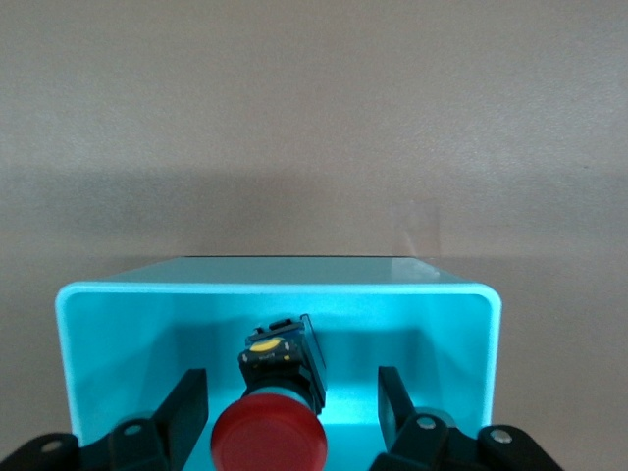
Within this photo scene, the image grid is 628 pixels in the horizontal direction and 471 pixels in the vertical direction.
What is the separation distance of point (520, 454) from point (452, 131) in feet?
0.461

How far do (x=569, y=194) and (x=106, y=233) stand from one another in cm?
23.7

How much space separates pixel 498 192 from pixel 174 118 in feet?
0.542

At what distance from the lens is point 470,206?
0.627 feet

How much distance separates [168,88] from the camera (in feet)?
0.600

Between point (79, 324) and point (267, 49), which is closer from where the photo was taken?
point (79, 324)

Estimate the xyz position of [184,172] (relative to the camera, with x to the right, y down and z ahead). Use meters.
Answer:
(-0.066, -0.034, 0.189)

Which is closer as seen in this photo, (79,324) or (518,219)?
(79,324)

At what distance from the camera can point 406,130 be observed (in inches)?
7.28

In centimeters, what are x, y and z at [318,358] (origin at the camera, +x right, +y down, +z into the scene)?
(0.1, 6.0, 19.1)

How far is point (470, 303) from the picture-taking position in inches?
5.49

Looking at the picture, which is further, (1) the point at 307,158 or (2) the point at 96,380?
(1) the point at 307,158

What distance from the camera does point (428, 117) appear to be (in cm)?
18.4

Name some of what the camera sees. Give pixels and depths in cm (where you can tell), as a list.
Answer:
- cyan tray (276, 292)
- red button (270, 442): 12.3 cm

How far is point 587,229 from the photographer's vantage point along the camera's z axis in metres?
0.193

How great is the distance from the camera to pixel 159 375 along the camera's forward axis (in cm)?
18.6

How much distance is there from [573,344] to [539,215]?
7.6 cm

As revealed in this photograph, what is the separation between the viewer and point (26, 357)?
0.686 ft
